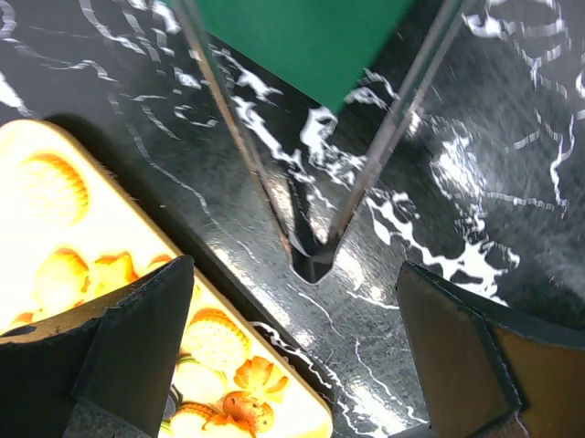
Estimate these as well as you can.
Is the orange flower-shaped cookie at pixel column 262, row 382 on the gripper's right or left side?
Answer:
left
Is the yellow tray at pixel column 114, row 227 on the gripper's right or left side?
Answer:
left
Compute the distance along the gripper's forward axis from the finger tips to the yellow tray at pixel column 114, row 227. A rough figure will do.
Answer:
approx. 0.07 metres
